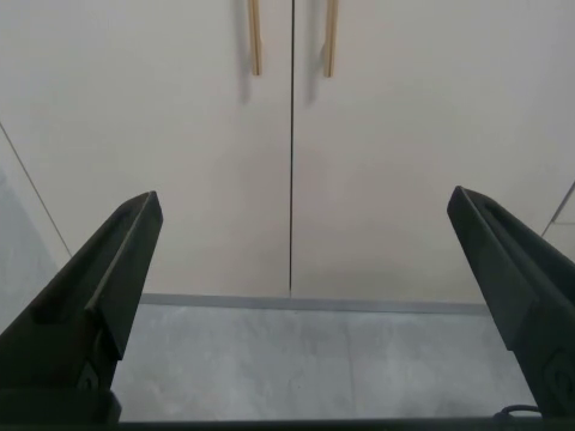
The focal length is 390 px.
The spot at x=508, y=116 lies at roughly 470 millimeters from the camera.
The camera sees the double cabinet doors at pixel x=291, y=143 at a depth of 508 millimeters.
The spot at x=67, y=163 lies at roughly 537 millimeters from the camera.
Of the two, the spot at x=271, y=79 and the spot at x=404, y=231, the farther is the spot at x=404, y=231.
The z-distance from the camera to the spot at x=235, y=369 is 729 millimeters.
